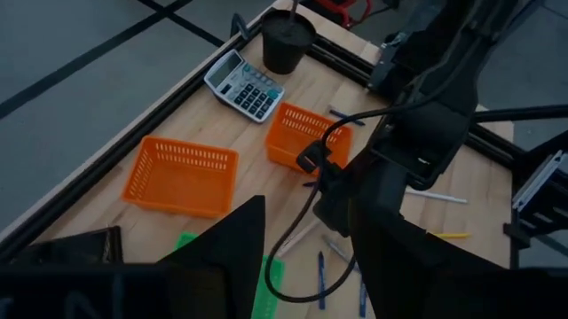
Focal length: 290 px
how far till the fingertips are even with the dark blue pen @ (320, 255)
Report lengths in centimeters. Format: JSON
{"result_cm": 30}
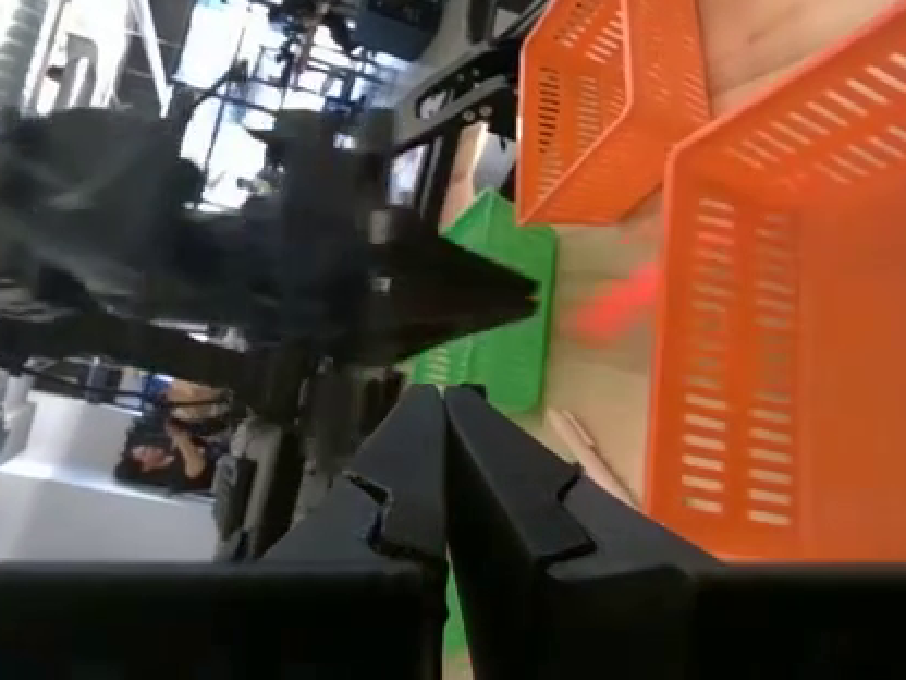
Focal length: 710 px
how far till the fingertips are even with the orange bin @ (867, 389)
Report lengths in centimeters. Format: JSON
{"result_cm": 11}
